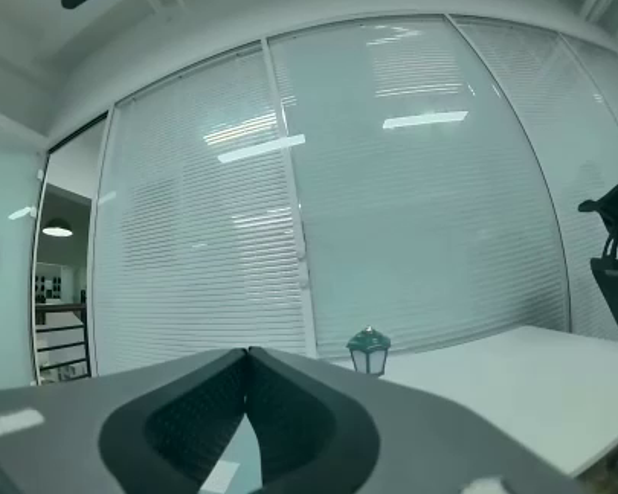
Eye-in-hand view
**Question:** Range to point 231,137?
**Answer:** approximately 90.6 cm

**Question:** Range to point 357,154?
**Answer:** approximately 83.8 cm

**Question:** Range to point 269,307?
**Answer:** approximately 80.0 cm

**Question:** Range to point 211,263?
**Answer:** approximately 83.6 cm

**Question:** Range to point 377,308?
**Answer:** approximately 77.3 cm

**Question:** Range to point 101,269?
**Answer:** approximately 85.5 cm

